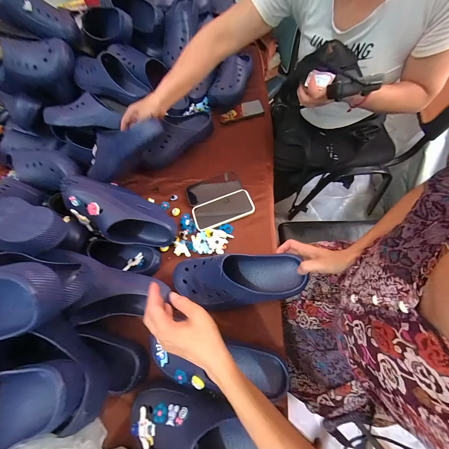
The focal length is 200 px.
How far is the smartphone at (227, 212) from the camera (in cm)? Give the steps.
Edges: (194, 221), (252, 199)
Physical size parallel to the image plane ≈ 17.2 cm
Size in the image = √((252 − 194)² + (221 − 199)²) = 62 px
Depth = focal length × physical size ÷ size in the image = 200 × 17.2 ÷ 62 = 55.5 cm
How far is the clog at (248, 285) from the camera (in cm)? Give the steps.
Edges: (174, 287), (308, 276)
Physical size parallel to the image plane ≈ 27.4 cm
Size in the image = √((308 − 174)² + (287 − 276)²) = 134 px
Depth = focal length × physical size ÷ size in the image = 200 × 27.4 ÷ 134 = 40.9 cm
